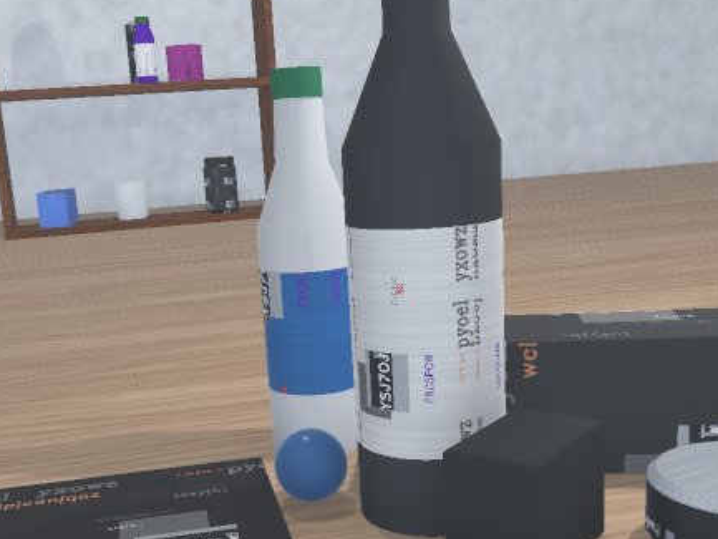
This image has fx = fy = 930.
- sensor-to-ball at (x=310, y=465) distance: 476 mm.
- the bottle at (x=305, y=271) distance to camera: 545 mm.
- estimated 3D distance, the ball at (x=310, y=465) to the bottle at (x=305, y=271): 122 mm.
- distance camera to pixel (x=345, y=432): 566 mm.
